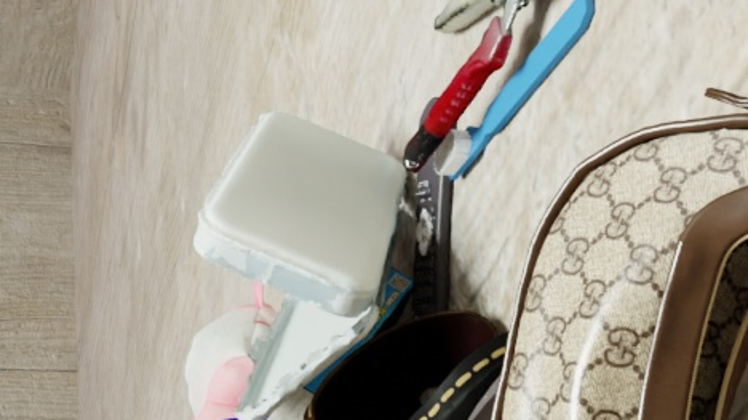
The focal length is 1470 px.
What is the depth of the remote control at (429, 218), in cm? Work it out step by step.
Edges: (441, 142), (433, 314)
Real size across the line of sight ~ 9.2 cm
Size in the image = sqrt((441 - 433)**2 + (314 - 142)**2) = 172 px
Depth = focal length * real size / size in the image = 1470 * 9.2 / 172 = 78.6 cm
